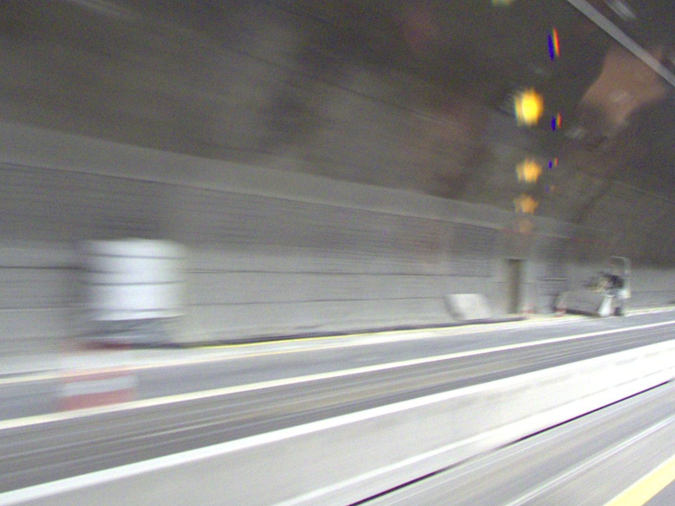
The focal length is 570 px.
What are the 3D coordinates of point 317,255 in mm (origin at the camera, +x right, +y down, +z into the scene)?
(-533, 64, 14341)

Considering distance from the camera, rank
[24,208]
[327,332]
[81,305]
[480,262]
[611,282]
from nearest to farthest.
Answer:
[24,208], [81,305], [327,332], [480,262], [611,282]

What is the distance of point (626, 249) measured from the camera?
30936 millimetres

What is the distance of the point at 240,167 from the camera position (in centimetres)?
1192

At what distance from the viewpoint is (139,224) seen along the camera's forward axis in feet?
34.8

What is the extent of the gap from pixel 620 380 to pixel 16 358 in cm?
840

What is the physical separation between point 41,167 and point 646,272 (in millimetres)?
33012

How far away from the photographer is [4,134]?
843 centimetres

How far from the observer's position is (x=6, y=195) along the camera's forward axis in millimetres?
8710

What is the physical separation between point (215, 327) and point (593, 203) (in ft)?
63.2

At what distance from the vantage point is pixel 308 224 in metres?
14.0

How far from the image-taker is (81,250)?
31.9 ft

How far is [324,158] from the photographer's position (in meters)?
13.5

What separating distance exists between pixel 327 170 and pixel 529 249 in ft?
39.1

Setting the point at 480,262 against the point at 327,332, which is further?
the point at 480,262

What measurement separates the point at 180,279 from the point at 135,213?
1583 millimetres

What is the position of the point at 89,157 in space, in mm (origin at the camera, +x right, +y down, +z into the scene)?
(-4342, -1621, 9512)

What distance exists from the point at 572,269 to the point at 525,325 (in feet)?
30.7

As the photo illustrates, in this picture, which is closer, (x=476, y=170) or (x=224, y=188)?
(x=224, y=188)

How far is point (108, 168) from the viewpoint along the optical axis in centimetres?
984

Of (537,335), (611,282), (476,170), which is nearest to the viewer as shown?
(537,335)

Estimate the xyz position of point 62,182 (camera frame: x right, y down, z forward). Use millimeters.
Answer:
(-4784, -1187, 9380)

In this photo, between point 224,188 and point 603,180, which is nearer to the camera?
point 224,188
